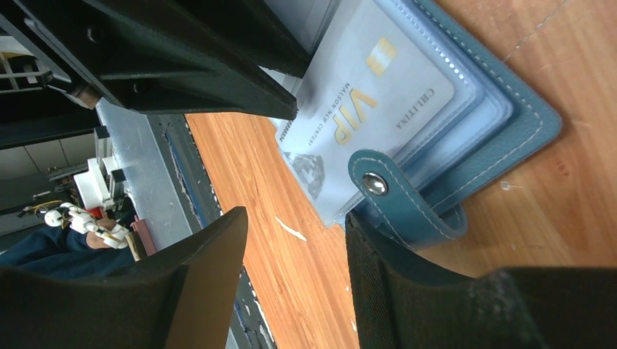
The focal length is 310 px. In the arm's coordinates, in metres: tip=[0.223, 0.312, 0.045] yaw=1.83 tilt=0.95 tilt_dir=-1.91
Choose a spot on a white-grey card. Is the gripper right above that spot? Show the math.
White-grey card: pixel (375, 90)
Where the gripper would land: (318, 203)
Error right in the picture ≈ 0.031 m
Error up in the picture ≈ 0.059 m
Picture right, in the arm's axes = (cos(yaw), sin(yaw)) = (cos(1.83), sin(1.83)) = (-0.256, 0.967)
Picture up, in the arm's axes = (-sin(yaw), cos(yaw)) = (-0.967, -0.256)
Move = error right · picture right + error up · picture up = 0.031 · (-0.256, 0.967) + 0.059 · (-0.967, -0.256) = (-0.065, 0.015) m
Goal = tip + move = (0.223, 0.312) + (-0.065, 0.015) = (0.158, 0.327) m
Length of the move = √((-0.065)² + 0.015²) = 0.067 m
Lined up (within 0.02 m)? 0.067 ≥ 0.02, so no
